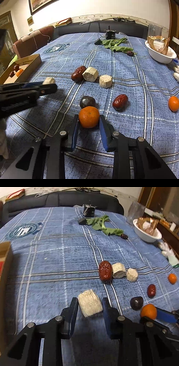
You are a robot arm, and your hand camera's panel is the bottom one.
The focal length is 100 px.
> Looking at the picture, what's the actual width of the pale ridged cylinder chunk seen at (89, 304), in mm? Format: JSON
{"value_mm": 26}
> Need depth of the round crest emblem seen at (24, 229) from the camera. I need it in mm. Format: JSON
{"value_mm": 262}
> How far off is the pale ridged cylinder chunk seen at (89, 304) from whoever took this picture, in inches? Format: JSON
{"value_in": 4.2}
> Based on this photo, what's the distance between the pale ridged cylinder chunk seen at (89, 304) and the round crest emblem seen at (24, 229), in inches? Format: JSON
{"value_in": 13.9}
